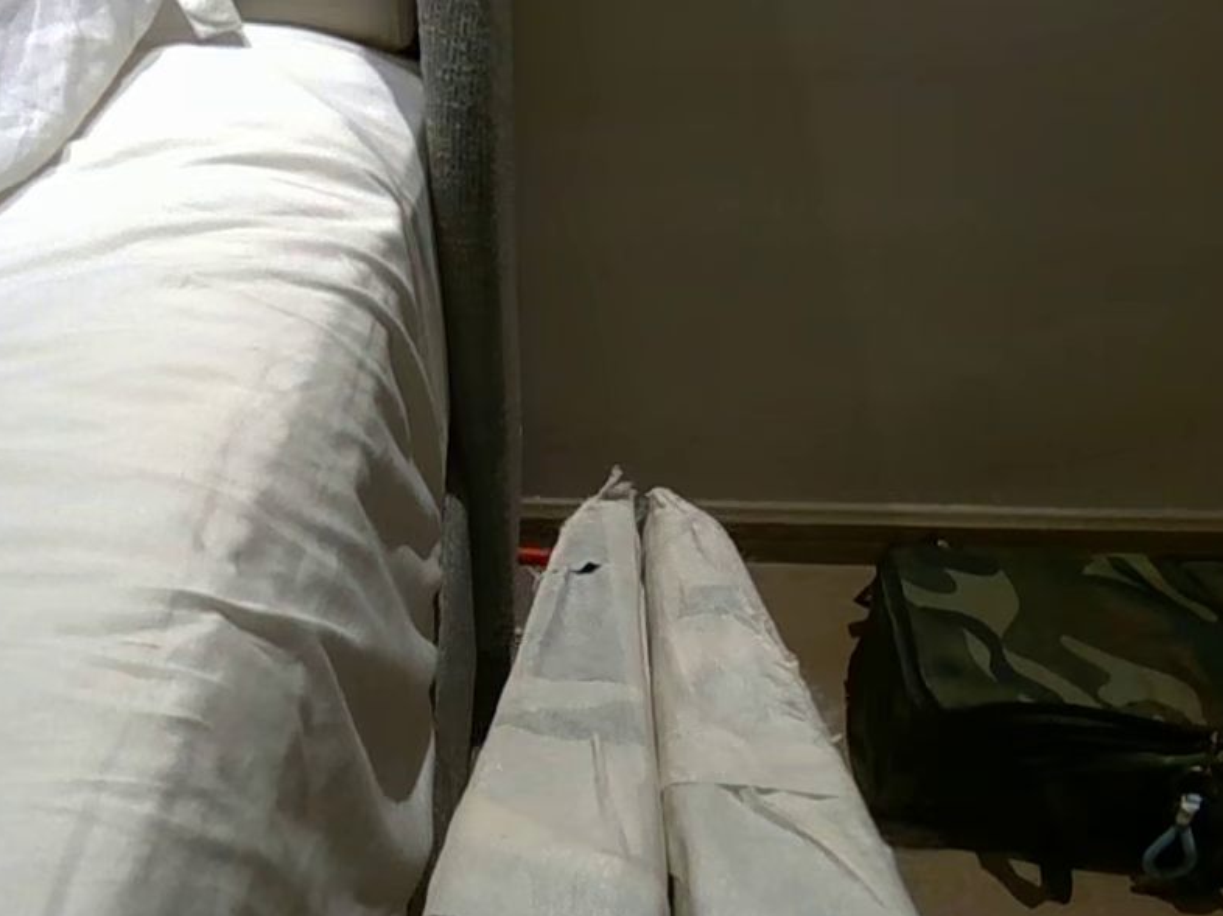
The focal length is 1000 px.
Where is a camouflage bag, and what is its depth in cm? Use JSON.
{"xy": [1083, 686], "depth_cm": 75.0}
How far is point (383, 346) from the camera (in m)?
0.439
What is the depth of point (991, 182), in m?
0.827
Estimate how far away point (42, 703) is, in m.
0.235
